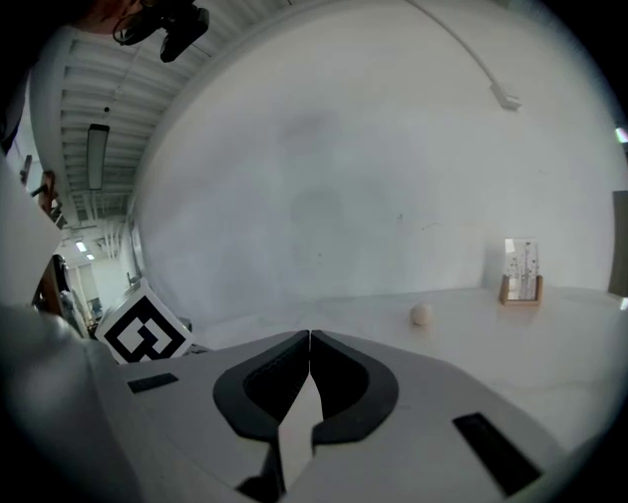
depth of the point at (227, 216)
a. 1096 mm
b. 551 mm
b.
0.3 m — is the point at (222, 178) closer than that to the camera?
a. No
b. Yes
a.
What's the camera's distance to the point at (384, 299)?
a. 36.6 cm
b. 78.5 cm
a.
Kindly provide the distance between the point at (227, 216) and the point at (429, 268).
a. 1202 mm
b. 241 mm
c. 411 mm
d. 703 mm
d.
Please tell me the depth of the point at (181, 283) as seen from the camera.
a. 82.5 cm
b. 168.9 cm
a.
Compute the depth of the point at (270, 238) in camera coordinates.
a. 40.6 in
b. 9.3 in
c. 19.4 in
c.
